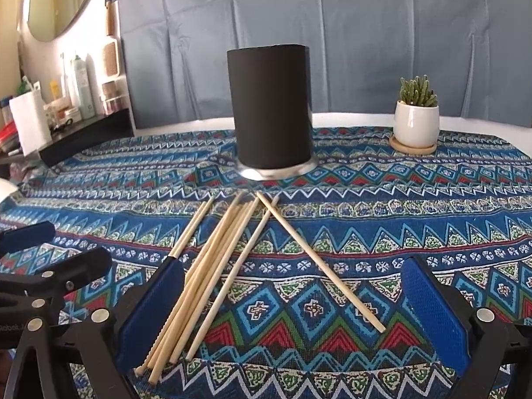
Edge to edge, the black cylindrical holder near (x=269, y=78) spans ten centimetres.
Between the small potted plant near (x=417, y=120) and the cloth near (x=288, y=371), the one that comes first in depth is the cloth.
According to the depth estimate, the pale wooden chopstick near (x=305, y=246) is twenty-one centimetres from the camera.
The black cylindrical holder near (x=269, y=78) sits twenty-nine centimetres from the camera.
